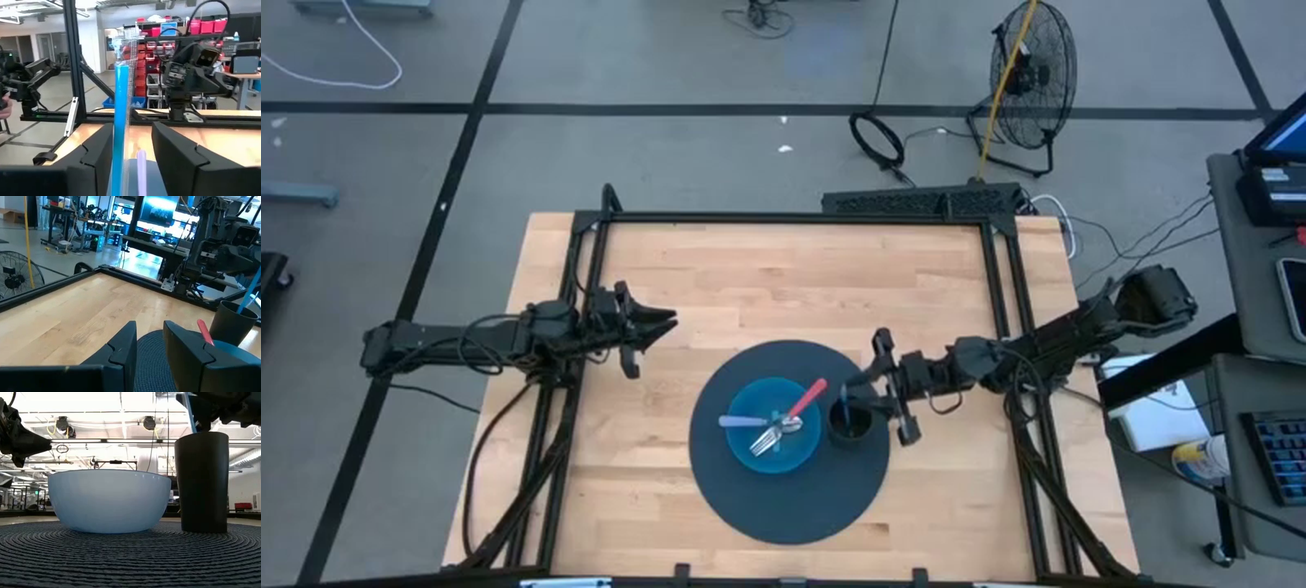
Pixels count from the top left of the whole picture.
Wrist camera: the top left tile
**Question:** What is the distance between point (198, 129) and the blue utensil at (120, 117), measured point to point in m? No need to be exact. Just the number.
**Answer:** 0.6

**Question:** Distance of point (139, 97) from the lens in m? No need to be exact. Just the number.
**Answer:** 2.5

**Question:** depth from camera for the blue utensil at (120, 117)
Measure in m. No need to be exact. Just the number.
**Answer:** 0.1

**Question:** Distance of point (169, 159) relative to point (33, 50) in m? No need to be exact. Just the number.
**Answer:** 5.8

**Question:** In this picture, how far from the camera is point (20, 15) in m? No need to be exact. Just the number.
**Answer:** 4.6

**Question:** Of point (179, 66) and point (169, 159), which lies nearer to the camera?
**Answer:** point (169, 159)

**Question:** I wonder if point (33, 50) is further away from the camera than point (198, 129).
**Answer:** yes

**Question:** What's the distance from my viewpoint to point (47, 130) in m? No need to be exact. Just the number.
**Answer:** 2.5

